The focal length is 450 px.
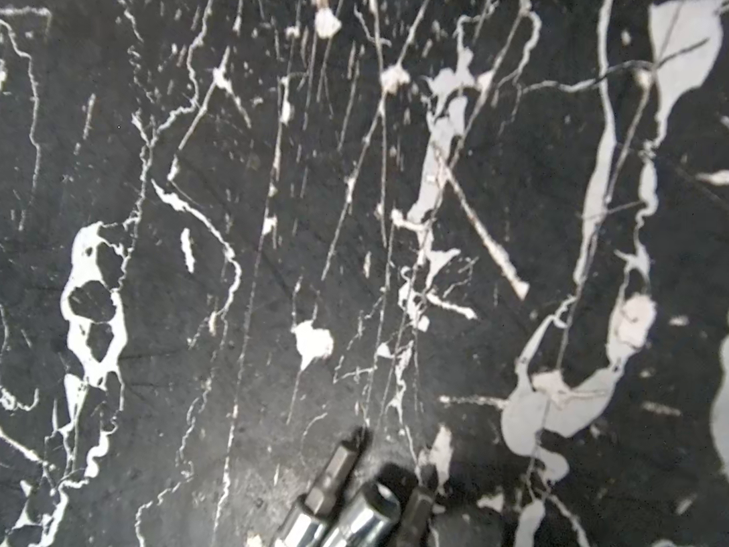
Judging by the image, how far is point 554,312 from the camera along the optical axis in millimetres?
91

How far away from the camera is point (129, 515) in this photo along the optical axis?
0.422ft

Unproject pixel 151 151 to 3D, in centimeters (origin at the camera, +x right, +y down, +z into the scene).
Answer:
(-5.8, -3.1, 13.7)

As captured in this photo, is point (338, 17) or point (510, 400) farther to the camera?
point (338, 17)

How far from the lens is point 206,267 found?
0.416ft

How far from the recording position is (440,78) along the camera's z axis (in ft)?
0.349

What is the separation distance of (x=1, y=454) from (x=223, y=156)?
0.368ft

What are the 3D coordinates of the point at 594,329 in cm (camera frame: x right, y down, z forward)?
(4.8, 1.1, 8.8)

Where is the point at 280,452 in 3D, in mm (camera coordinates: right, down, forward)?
(-21, 42, 113)

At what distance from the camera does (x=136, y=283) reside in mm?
135

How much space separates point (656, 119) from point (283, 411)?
104 mm

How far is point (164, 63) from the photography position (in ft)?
0.455

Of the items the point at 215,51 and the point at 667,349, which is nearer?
the point at 667,349

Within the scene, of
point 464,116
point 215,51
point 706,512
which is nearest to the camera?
point 706,512

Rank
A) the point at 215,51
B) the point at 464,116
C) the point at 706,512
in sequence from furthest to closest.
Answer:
1. the point at 215,51
2. the point at 464,116
3. the point at 706,512

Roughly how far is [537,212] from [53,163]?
0.142 meters

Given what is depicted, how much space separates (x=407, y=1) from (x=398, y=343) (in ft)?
0.248

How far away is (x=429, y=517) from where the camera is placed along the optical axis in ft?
0.316

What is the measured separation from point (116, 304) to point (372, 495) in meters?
0.090

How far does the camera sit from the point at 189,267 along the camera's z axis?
0.129 metres

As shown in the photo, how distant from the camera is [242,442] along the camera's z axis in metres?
0.117

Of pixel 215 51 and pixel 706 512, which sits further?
pixel 215 51

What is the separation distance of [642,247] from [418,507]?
0.232 feet
